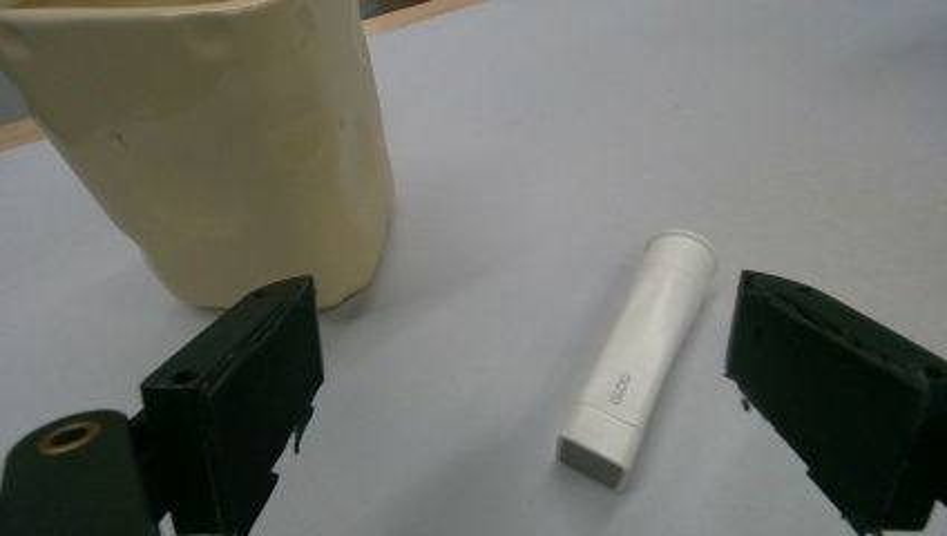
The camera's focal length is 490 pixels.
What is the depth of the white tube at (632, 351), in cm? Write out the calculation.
Physical size ≈ 1.9 cm
Edge pixels: (609, 342), (669, 368)
Apparent size = sqrt((669 - 609)^2 + (368 - 342)^2) = 65 px
Distance = focal length * physical size / apparent size = 490 * 1.9 / 65 = 14.3 cm
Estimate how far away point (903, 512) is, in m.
0.063
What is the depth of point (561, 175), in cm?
24.2
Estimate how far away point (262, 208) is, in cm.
14.5
